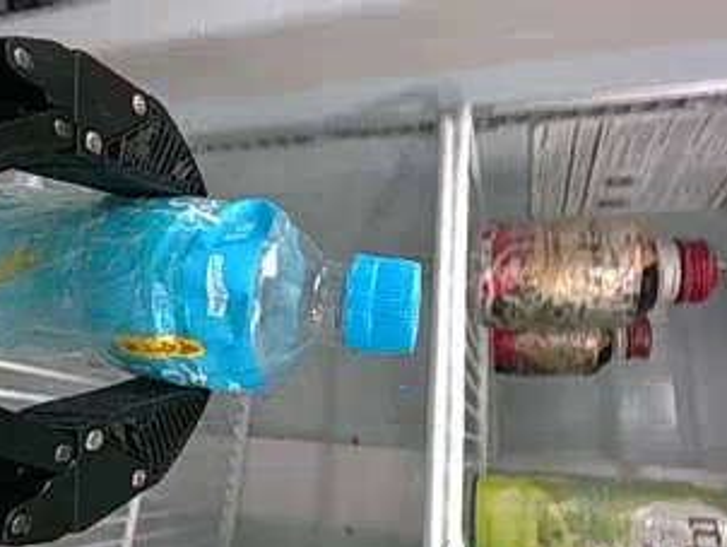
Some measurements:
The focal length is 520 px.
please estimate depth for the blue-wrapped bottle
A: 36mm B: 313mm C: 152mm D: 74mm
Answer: C
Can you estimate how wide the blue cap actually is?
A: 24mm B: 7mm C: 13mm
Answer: A
